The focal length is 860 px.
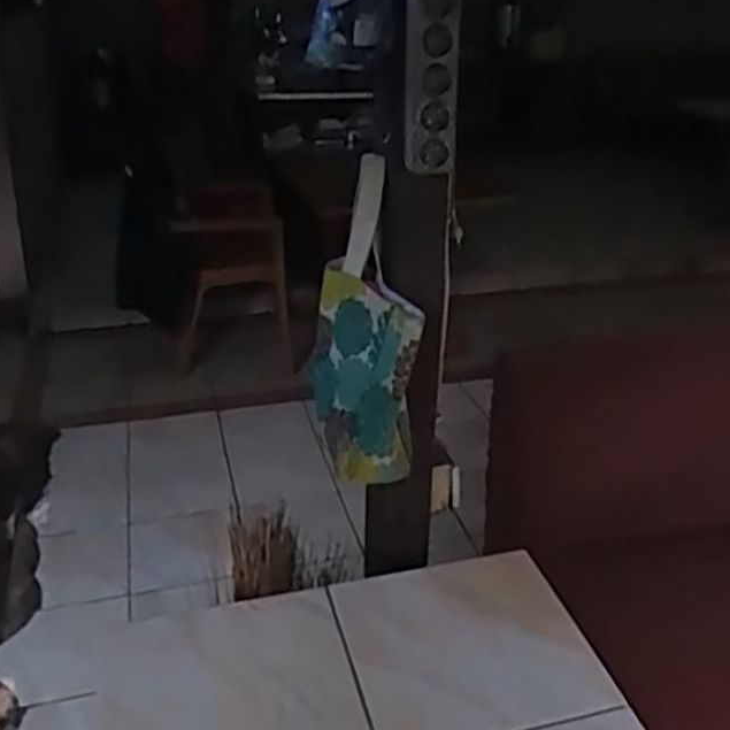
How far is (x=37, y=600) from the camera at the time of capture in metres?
2.14

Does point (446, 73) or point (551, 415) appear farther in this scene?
point (551, 415)

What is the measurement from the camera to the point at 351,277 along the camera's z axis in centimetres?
110.8

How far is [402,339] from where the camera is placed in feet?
3.42

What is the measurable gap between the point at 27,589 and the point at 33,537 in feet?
0.74

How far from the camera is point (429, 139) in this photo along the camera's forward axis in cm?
100.4

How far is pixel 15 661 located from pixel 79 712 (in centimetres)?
23.0

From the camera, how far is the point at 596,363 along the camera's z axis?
199.6 cm

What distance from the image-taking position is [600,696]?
1020 millimetres

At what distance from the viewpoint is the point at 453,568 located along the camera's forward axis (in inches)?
48.26

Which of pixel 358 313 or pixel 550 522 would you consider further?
pixel 550 522

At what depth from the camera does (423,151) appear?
3.339ft

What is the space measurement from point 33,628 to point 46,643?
62 millimetres

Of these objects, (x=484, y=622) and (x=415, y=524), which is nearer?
(x=484, y=622)

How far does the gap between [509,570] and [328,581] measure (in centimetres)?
24.9

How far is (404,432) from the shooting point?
1115mm

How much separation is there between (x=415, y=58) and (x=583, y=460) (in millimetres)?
1164

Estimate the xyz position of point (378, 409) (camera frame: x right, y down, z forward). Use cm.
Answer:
(1.8, 5.5, 107.7)

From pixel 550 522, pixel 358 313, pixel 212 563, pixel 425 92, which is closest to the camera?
pixel 425 92

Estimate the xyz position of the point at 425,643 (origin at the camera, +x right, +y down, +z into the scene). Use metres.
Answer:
(0.077, 0.344, 1.097)

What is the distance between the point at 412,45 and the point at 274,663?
79.3 cm

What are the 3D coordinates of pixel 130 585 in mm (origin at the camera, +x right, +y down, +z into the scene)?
(-553, 519, 2110)

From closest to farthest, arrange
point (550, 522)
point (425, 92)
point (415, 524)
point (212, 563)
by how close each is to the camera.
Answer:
point (425, 92) < point (415, 524) < point (550, 522) < point (212, 563)
